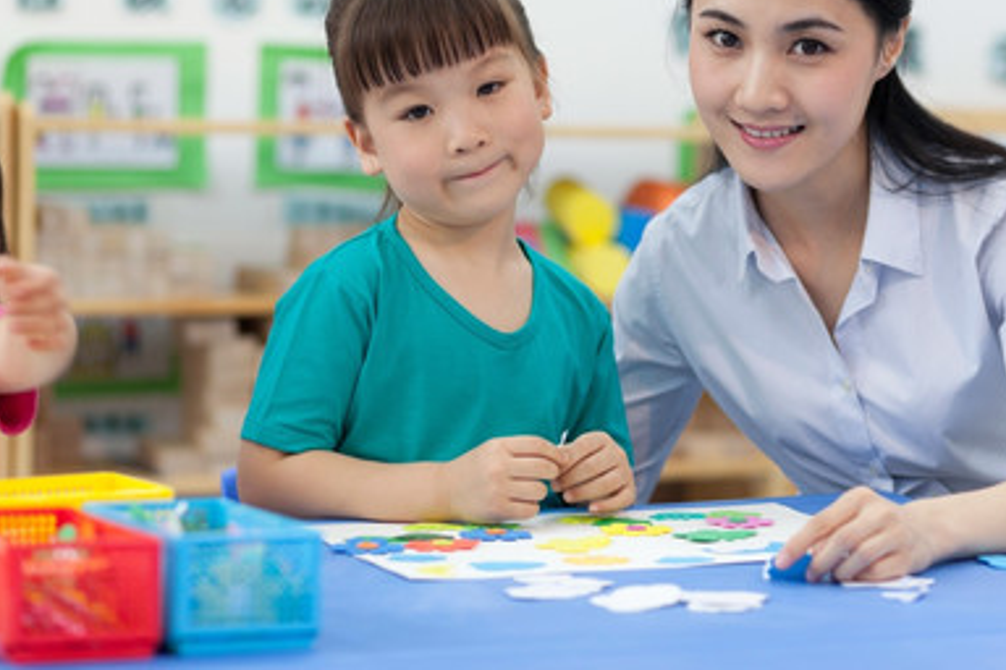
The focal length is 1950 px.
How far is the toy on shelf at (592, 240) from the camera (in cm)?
373.0
